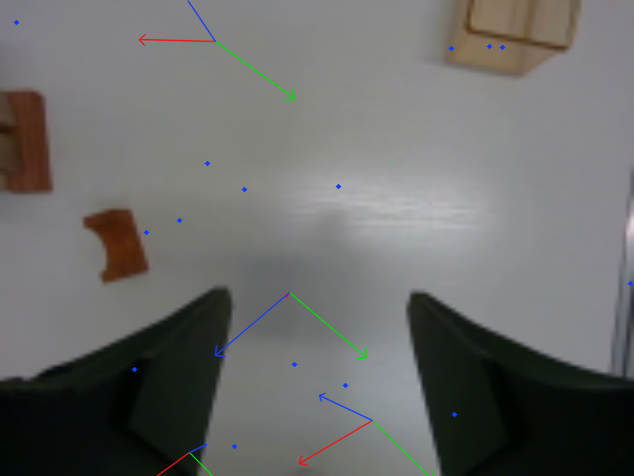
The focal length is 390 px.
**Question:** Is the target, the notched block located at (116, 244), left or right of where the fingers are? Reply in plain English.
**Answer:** From what I can see, left.

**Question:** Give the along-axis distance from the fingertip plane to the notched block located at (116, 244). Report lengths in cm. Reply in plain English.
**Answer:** 15 cm forward.

